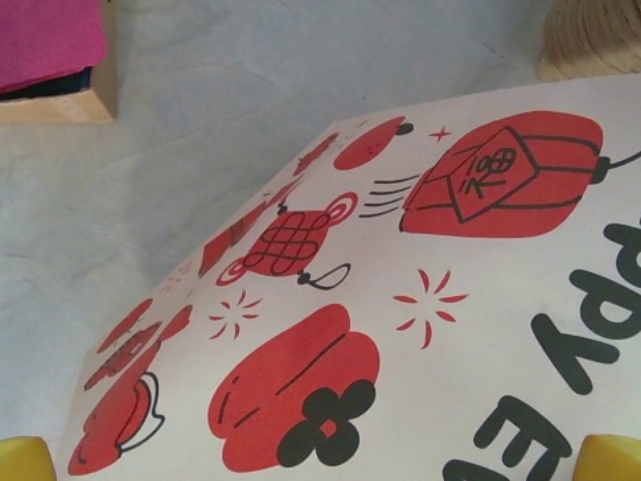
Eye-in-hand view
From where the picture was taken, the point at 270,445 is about 5.2 inches away.
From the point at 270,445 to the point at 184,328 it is 3.0 inches.
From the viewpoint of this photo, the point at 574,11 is 12.5 inches away.
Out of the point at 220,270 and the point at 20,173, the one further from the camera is the point at 20,173.
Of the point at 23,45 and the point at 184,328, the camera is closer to the point at 184,328.
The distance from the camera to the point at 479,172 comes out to 6.1 inches.
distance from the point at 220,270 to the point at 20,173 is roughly 7.2 inches
